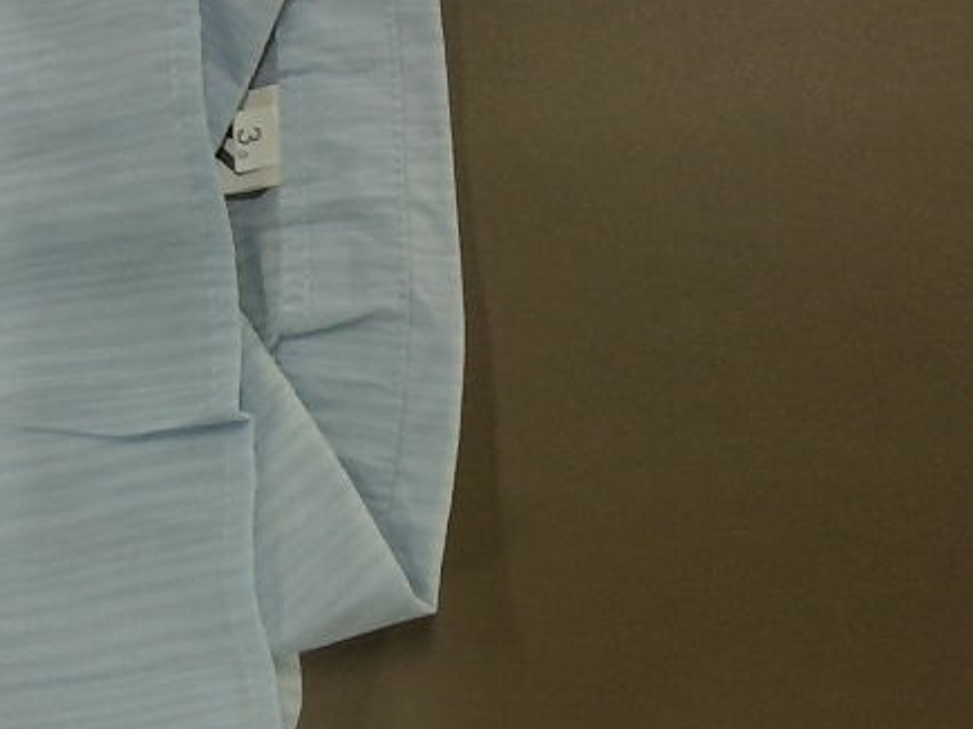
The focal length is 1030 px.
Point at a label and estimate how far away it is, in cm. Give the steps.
Position in the image: (251, 137)
Opposite edges: (246, 98), (249, 194)
Apparent span = √((249 − 246)² + (194 − 98)²) = 96 px
Physical span ≈ 2.3 cm
Distance from the camera = focal length × physical span ÷ apparent span = 1030 × 2.3 ÷ 96 = 24.7 cm
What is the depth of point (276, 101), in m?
0.248
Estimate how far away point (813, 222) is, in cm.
23.0
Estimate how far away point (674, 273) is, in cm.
23.3
